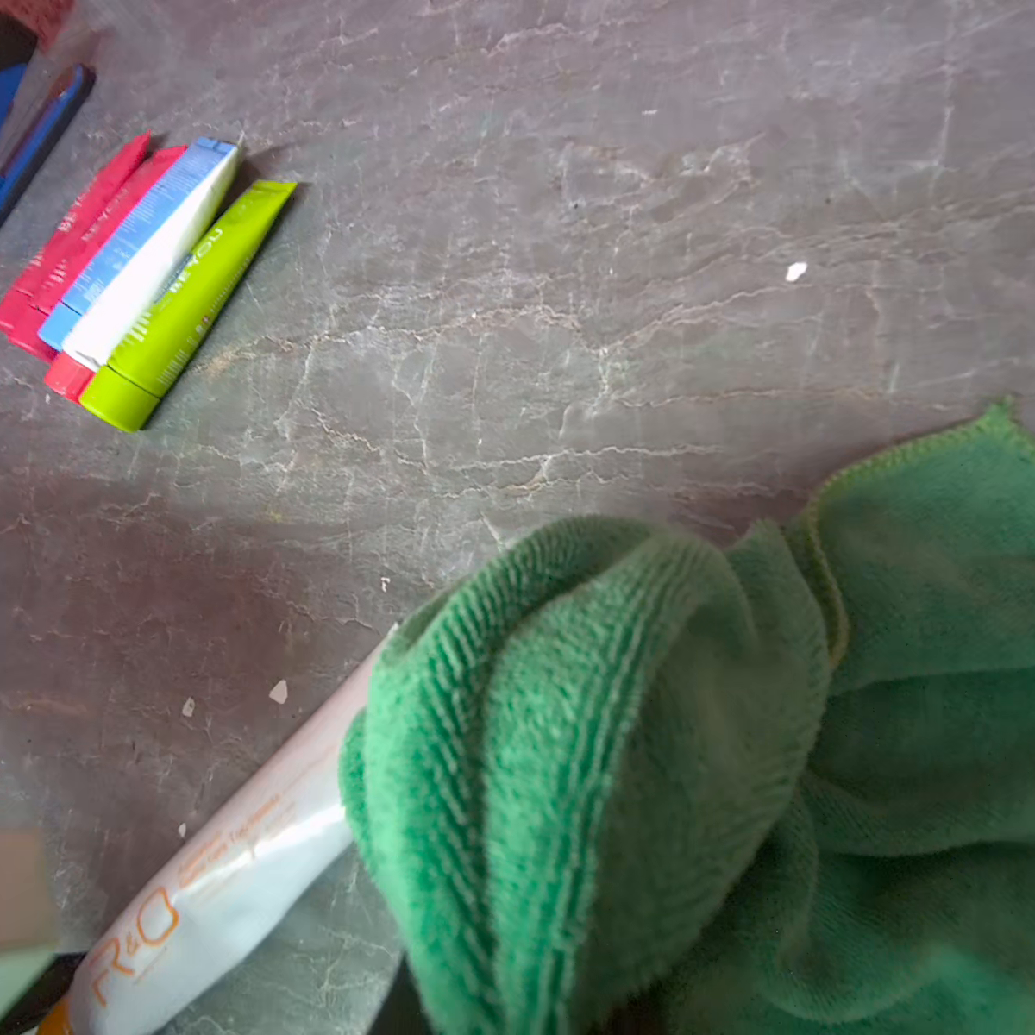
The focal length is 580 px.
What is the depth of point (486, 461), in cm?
22.8
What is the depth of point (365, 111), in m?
0.32
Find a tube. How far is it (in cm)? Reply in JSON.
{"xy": [232, 880], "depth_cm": 19.2}
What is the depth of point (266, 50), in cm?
38.7
